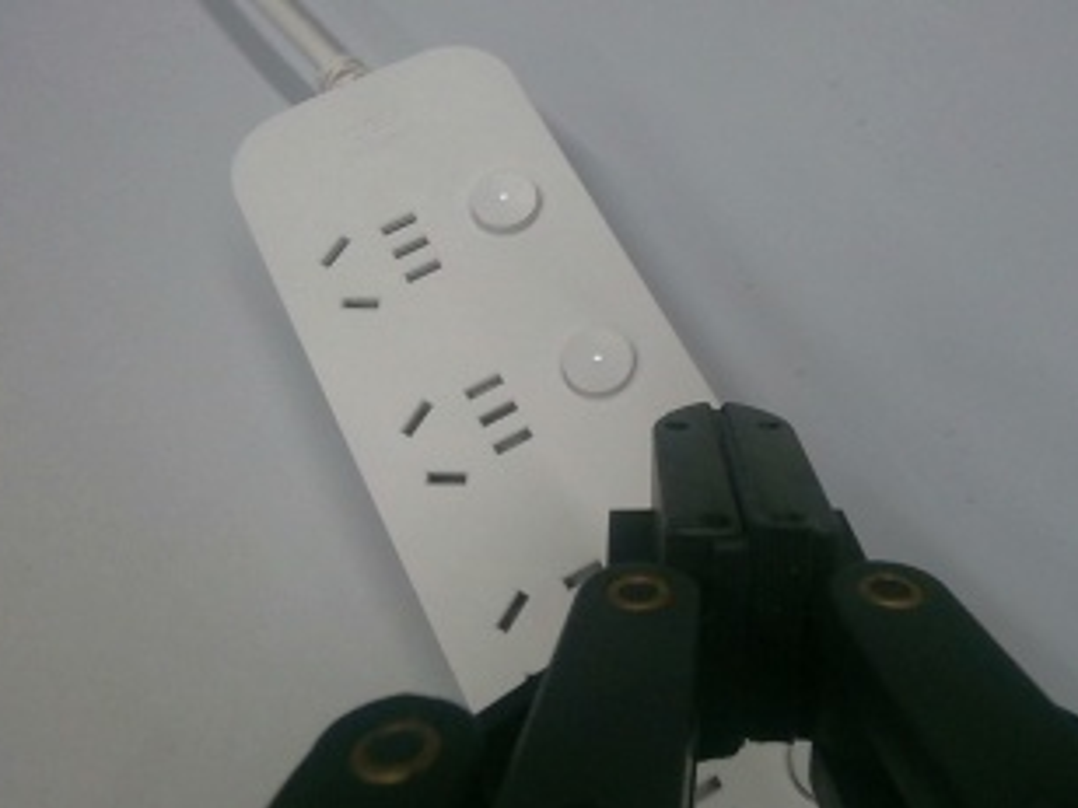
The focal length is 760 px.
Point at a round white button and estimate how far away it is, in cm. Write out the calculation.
Pixel: (600, 358)
Edge pixels: (561, 362), (635, 362)
Size in pixels = 635 - 561 = 74 px
Physical size ~ 1.4 cm
Distance from the camera = focal length * physical size / size in pixels = 760 * 1.4 / 74 = 14.4 cm
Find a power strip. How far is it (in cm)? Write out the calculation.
Pixel: (495, 351)
Edge pixels: (340, 429), (645, 287)
Size in pixels = sqrt((645 - 340)**2 + (429 - 287)**2) = 336 px
Physical size ~ 6.6 cm
Distance from the camera = focal length * physical size / size in pixels = 760 * 6.6 / 336 = 14.9 cm
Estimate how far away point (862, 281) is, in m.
0.192
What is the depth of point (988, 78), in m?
0.212
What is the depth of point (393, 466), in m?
0.144
